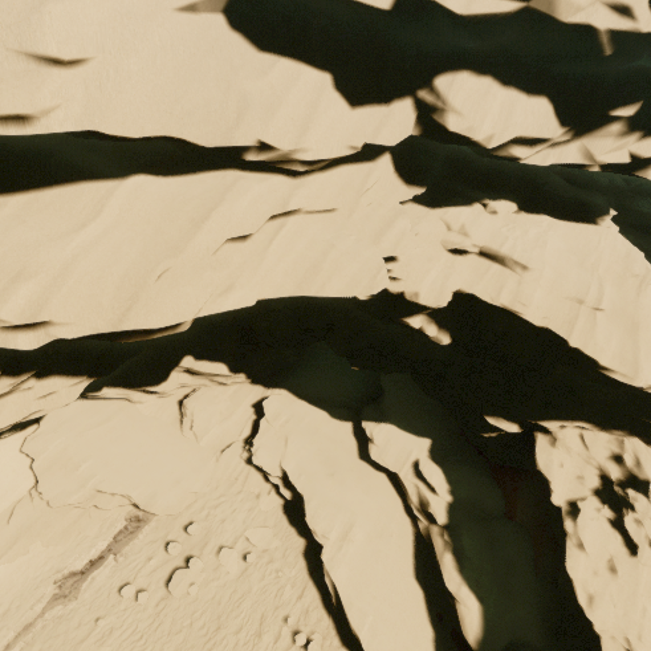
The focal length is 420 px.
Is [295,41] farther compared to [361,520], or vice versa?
[361,520]

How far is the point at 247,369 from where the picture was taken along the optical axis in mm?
19642

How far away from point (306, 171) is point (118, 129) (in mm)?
3990

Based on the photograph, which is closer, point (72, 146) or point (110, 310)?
point (110, 310)

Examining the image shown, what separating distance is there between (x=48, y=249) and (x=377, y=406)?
15.2m

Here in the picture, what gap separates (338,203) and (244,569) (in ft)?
43.6

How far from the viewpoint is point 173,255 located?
25.3ft

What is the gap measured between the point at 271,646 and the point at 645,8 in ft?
61.2

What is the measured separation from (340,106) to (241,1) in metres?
2.55

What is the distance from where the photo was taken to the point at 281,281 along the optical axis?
337 inches

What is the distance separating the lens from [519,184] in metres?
12.6

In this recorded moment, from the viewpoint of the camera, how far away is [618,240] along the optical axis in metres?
12.8

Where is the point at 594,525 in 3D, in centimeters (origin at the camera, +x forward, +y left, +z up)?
(1207, -756, -560)

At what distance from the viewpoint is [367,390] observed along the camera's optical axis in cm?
2051

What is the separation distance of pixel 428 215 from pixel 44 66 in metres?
9.30

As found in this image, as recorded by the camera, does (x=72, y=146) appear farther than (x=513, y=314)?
No

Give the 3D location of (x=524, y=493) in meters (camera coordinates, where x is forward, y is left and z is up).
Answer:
(15.72, -7.29, -6.14)

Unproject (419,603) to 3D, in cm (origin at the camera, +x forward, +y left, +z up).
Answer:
(1408, -307, -903)

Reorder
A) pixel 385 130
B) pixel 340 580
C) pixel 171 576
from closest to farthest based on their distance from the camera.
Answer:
pixel 385 130 → pixel 340 580 → pixel 171 576

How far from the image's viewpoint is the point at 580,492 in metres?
13.0

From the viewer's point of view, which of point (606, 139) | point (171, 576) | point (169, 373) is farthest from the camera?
point (169, 373)

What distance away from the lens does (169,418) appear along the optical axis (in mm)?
19657

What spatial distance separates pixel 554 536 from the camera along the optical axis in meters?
14.5
